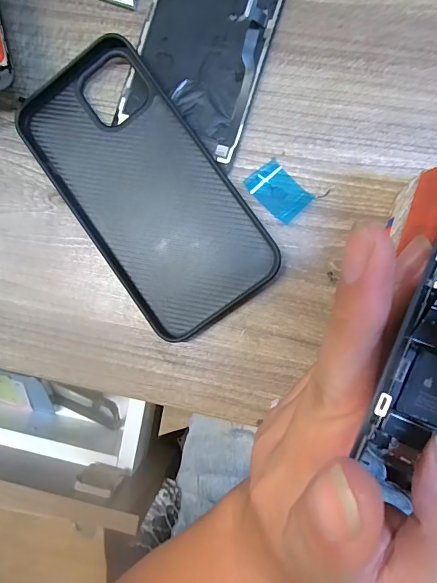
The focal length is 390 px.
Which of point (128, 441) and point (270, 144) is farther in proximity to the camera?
point (128, 441)

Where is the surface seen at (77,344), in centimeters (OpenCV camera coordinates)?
(-8.3, 3.2, 23.1)

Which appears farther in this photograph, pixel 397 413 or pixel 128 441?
pixel 128 441

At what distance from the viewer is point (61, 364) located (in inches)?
9.11

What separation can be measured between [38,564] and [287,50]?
1.23 m

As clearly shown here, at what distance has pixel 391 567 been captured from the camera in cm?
15.0

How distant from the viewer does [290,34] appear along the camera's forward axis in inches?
8.76

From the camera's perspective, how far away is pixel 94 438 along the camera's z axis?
18.42 inches

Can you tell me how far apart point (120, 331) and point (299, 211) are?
0.406 feet

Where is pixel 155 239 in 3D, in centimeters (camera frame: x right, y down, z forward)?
(-3.6, -3.0, 22.4)

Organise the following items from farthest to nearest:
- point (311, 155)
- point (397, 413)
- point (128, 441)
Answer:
point (128, 441)
point (311, 155)
point (397, 413)

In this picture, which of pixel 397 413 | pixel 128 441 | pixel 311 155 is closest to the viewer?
pixel 397 413

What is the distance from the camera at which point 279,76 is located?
222 millimetres

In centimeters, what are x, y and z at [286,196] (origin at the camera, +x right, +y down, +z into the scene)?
(3.9, -5.3, 22.1)

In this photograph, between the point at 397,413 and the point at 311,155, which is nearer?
the point at 397,413

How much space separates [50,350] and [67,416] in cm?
28.7

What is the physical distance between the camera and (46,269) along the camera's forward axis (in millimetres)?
231

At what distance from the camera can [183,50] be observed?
226 mm

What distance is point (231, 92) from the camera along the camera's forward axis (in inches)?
8.78

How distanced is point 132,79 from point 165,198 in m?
0.07

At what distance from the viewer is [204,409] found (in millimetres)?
221

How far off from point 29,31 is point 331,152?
19.6 centimetres

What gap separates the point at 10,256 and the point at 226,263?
0.425 ft
